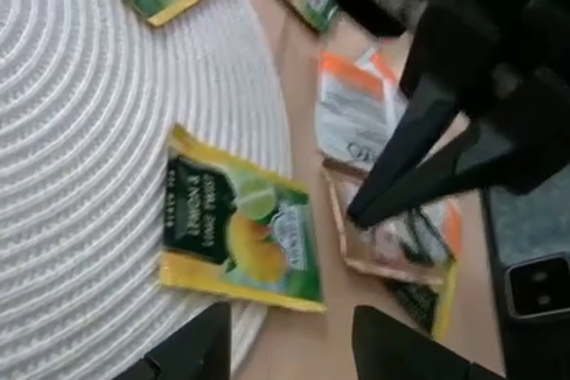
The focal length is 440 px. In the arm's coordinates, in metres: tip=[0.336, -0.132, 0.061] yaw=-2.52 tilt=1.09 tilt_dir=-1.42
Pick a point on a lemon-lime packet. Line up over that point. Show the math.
Lemon-lime packet: pixel (238, 253)
Spot straight below the gripper: (186, 374)
Gap right in the image ~ 0.014 m
Gap up in the image ~ 0.048 m
Image right, in the arm's axes = (cos(yaw), sin(yaw)) = (cos(-2.52), sin(-2.52)) = (-0.813, -0.582)
Image up, in the arm's axes = (-sin(yaw), cos(yaw)) = (0.582, -0.813)
Move = gap right * image right + gap up * image up = 0.014 * (-0.813, -0.582) + 0.048 * (0.582, -0.813) = (0.017, -0.047) m
New position = tip + move = (0.336, -0.132) + (0.017, -0.047) = (0.353, -0.179) m
Length of the move = sqrt(0.017**2 + (-0.047)**2) = 0.050 m
Lined up before the move (within 0.02 m)? 0.050 >= 0.02, so no
